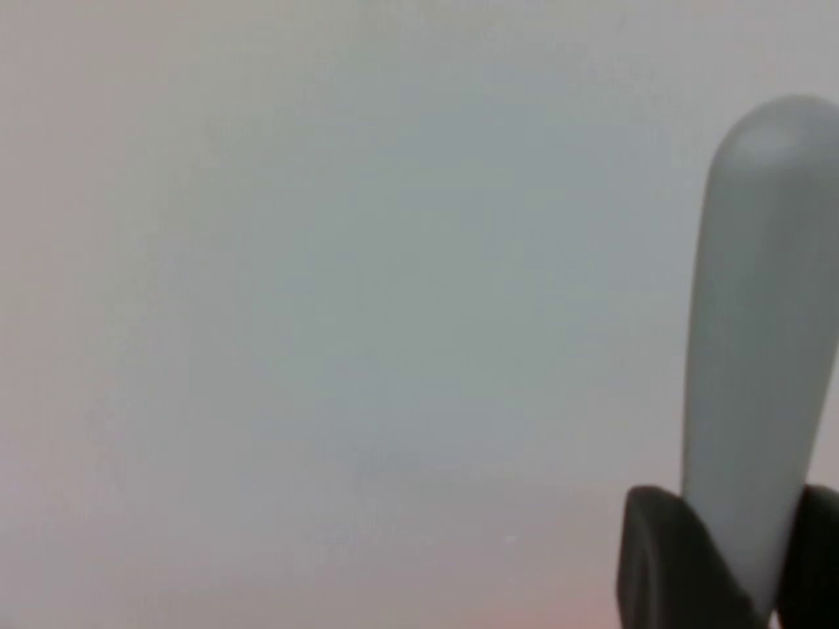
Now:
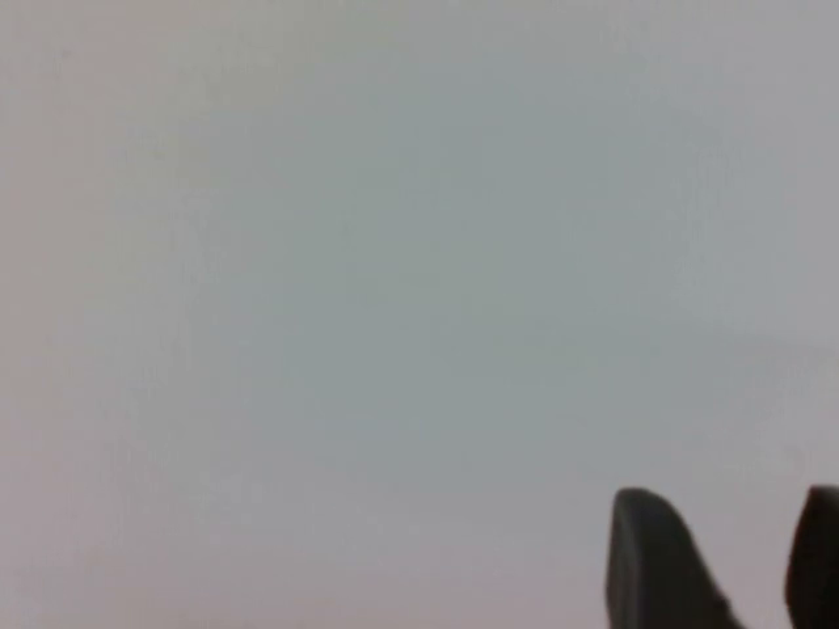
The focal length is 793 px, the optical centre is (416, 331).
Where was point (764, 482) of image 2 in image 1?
out of view
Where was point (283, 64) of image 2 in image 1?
out of view
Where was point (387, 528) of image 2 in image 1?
[465, 363]
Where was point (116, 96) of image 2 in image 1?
out of view
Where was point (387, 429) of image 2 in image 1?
[475, 229]
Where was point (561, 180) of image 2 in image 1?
out of view
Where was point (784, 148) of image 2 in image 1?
out of view
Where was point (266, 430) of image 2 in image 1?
[315, 239]
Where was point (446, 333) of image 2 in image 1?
[569, 88]
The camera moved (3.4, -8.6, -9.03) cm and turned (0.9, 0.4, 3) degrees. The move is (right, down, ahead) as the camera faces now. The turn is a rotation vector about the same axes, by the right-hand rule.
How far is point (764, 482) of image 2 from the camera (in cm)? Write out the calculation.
Match in image 1: out of view, so can't triangulate
Depth by eye ≈ 33.2 cm
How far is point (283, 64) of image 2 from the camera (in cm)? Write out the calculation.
Match in image 1: out of view, so can't triangulate
Depth by eye ≈ 36.6 cm
